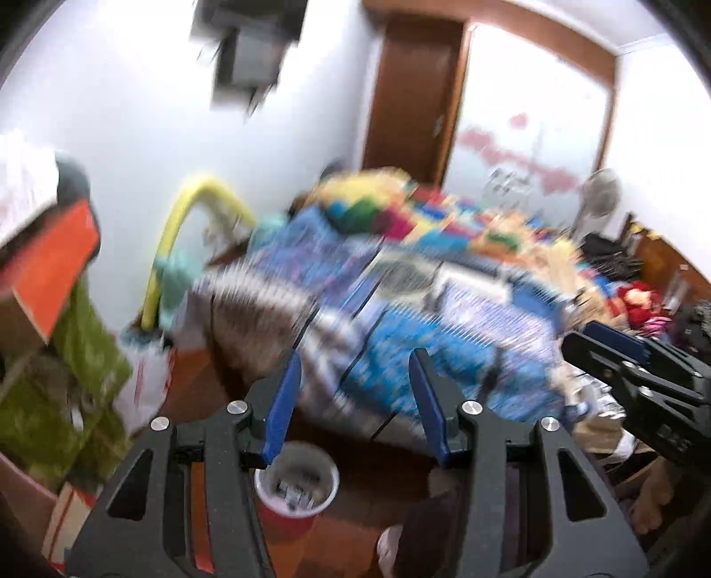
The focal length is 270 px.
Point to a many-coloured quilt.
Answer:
(422,213)

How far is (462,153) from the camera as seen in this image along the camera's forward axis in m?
2.025

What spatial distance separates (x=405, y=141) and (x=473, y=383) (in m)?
2.837

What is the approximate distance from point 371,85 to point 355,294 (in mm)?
2867

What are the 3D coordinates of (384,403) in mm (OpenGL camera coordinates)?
(51, -209, -456)

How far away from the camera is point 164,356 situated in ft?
2.375

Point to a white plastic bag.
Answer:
(142, 382)

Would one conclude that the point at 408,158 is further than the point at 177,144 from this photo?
Yes

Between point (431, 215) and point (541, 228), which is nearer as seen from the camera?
point (431, 215)

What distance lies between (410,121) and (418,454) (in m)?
2.956

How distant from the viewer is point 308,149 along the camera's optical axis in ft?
6.128

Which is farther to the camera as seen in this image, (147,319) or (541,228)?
(541,228)

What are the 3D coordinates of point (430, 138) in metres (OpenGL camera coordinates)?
(0.797, 1.594, -2.551)

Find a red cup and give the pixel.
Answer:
(284, 520)

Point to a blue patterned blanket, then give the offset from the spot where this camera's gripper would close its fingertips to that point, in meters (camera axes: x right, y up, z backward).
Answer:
(444, 333), offset (0.176, -0.058, -0.388)

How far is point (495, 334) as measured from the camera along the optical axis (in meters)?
0.536

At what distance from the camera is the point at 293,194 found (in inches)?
74.99

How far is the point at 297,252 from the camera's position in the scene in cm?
62.6

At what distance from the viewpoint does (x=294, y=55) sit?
118.2 centimetres

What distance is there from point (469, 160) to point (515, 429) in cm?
245.4

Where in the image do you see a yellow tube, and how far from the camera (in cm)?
(177, 213), 90.7 cm

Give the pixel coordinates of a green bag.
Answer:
(75, 355)

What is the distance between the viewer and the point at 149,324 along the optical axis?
34.08 inches
